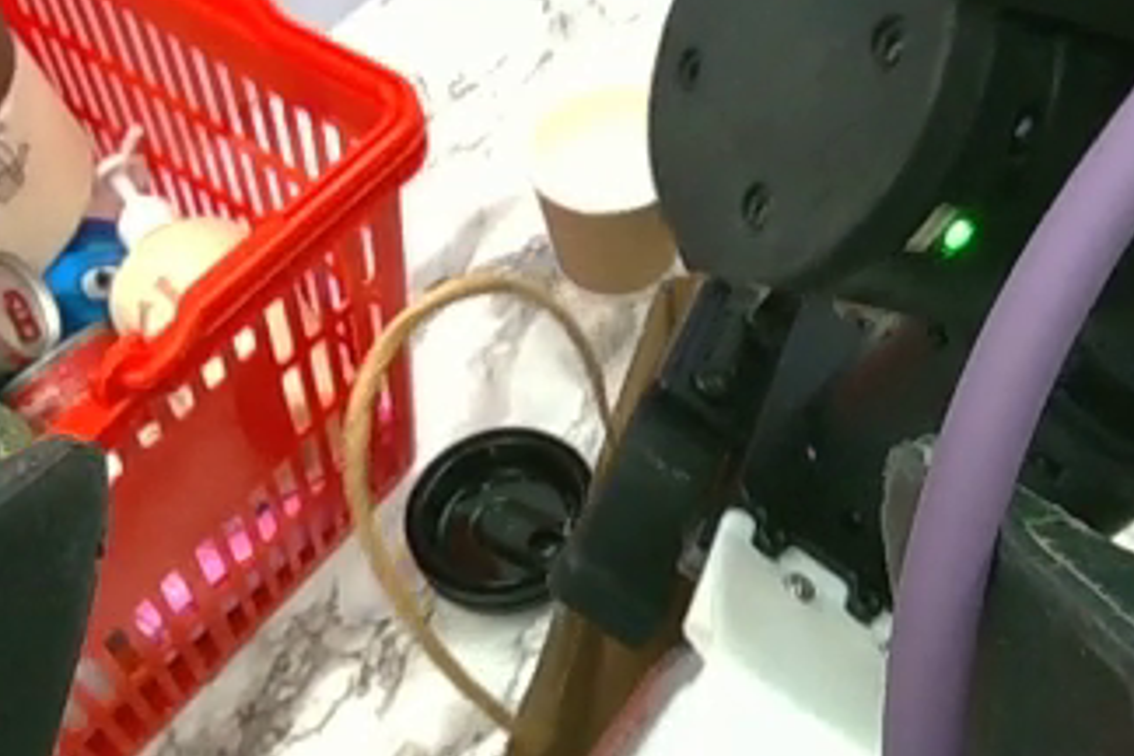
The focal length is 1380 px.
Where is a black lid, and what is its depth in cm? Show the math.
Position in the image: (491, 509)
Edges: (456, 604), (525, 428)
Span in the image = √((525 - 456)² + (604 - 428)²) = 189 px
Physical span ≈ 8.9 cm
Depth = focal length × physical span / span in the image = 1380 × 8.9 / 189 = 65.0 cm
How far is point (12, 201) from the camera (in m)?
0.600
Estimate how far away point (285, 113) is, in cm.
55.6
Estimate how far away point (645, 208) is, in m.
0.665
